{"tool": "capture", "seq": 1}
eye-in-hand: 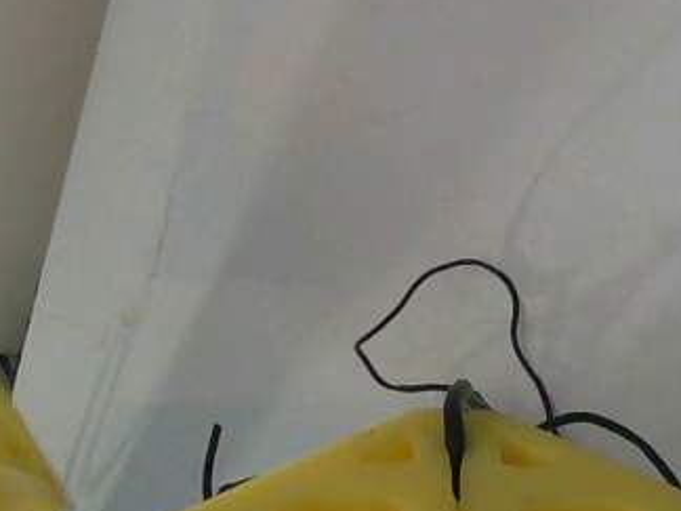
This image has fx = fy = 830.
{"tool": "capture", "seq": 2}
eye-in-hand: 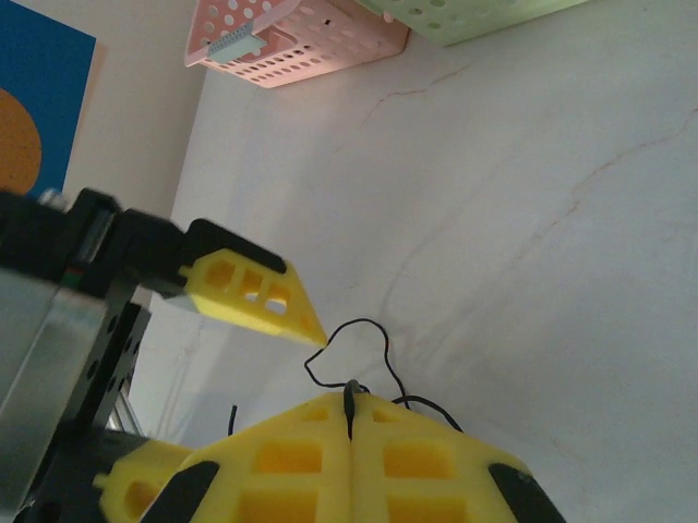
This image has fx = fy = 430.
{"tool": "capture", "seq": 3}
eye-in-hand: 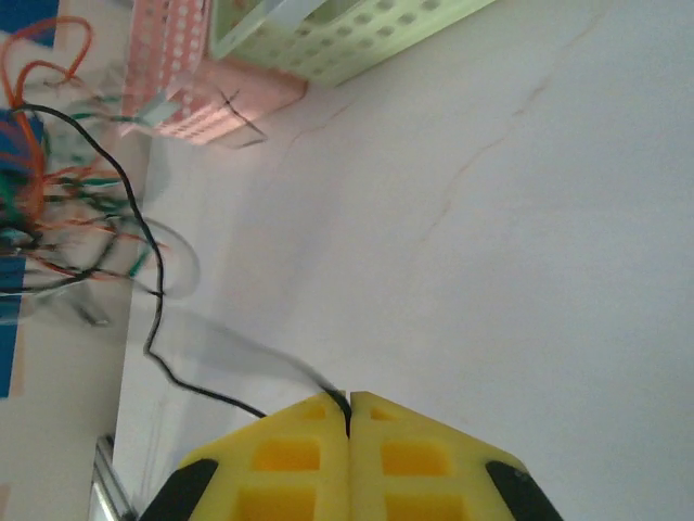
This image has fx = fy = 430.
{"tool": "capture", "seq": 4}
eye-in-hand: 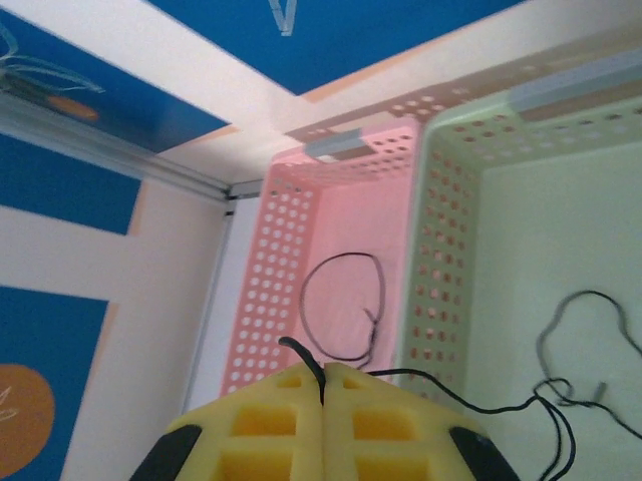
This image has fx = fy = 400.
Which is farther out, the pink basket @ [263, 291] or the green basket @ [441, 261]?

I'd go with the pink basket.

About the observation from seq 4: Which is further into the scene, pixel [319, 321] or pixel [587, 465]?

pixel [319, 321]

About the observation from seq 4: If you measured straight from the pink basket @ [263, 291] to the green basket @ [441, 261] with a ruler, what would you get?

I get 21.8 cm.

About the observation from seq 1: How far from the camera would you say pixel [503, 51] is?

Depth: 26.3 cm.

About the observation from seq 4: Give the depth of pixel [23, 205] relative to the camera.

56.0 cm.

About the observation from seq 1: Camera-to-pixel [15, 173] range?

Roughly 72.0 cm.

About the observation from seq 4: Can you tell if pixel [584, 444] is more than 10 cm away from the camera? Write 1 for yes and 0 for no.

1

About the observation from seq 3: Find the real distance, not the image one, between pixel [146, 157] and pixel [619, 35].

That's roughly 72.3 cm.

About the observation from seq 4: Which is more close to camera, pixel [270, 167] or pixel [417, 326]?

Pixel [417, 326] is in front.

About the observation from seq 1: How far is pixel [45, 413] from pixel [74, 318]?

Somewhere around 7.5 cm.

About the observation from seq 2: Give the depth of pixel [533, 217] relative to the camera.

That's 19.4 cm.

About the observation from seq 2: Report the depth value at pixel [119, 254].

That's 14.1 cm.

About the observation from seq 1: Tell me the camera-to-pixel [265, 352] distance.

Estimated at 36.9 cm.

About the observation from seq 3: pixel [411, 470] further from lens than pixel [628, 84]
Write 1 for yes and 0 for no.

0

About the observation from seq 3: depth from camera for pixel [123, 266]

70.6 cm, roughly.

